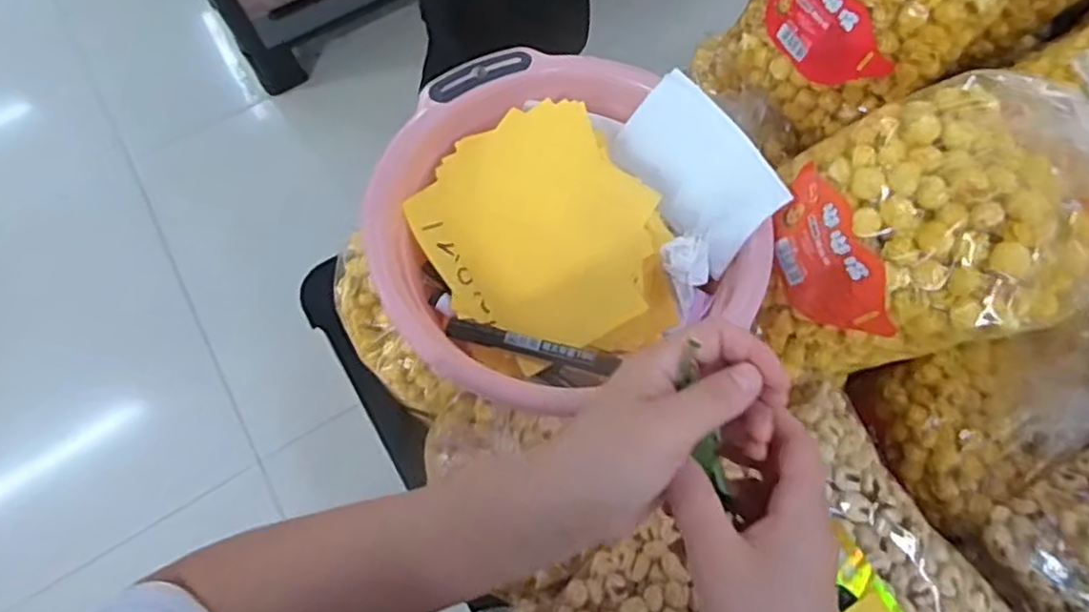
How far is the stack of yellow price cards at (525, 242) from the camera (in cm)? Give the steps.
Opposite edges: (406, 226), (668, 228)
True size ≈ 19.7 cm
Apparent size = √((668 − 406)² + (228 − 226)²) = 262 px
Focal length ≈ 720 px
Distance = focal length × true size / apparent size = 720 × 19.7 / 262 = 54.1 cm
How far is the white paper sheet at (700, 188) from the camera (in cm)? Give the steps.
Opposite edges: (641, 102), (751, 238)
True size ≈ 13.3 cm
Apparent size = √((751 − 641)² + (238 − 102)²) = 175 px
Distance = focal length × true size / apparent size = 720 × 13.3 / 175 = 54.7 cm
